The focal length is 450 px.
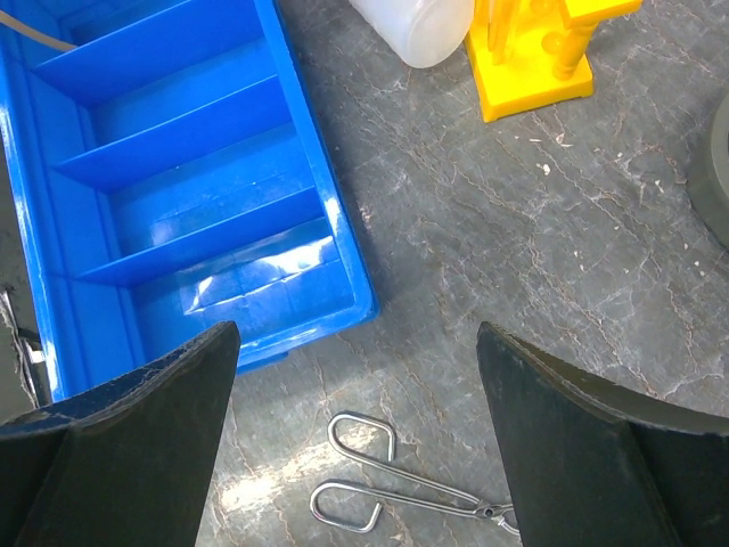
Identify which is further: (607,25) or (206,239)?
(607,25)

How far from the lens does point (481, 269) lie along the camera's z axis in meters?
0.318

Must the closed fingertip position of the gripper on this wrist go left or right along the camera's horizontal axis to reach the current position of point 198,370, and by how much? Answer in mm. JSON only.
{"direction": "left", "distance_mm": 40}

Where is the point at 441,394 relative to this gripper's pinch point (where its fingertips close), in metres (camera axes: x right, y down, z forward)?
(0.057, 0.063, 0.161)

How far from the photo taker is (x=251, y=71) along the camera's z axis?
0.363m

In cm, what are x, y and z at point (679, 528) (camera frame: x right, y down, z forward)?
(4.3, 3.4, 6.0)

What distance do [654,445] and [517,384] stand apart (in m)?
0.052

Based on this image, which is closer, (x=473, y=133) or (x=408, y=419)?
(x=408, y=419)

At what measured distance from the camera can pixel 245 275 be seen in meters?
0.340

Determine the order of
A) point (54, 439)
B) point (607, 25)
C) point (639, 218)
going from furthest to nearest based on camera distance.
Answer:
point (607, 25) > point (639, 218) > point (54, 439)

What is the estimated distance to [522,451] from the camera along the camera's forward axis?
0.109 meters

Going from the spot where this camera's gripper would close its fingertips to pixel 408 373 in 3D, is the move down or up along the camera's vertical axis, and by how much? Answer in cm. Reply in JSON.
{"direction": "down", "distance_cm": 4.9}

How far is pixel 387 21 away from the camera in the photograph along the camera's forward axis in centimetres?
30.6

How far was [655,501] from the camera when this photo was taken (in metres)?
0.061

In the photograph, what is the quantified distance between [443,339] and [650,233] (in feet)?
0.525

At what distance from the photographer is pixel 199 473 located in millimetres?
114

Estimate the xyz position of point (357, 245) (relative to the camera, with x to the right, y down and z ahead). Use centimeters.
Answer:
(-0.3, -1.6, 25.4)

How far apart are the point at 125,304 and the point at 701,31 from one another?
0.472 metres

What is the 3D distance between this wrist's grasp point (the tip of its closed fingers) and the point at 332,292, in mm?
180

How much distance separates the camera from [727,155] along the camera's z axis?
0.245m

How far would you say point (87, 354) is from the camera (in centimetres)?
29.1

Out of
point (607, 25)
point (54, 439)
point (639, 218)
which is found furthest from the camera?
point (607, 25)

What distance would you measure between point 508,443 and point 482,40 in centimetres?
30.4

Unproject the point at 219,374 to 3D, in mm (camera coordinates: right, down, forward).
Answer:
(-42, 29, 130)

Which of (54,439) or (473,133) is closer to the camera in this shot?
(54,439)

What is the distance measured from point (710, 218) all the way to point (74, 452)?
1.138ft

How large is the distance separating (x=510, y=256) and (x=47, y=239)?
0.316 metres
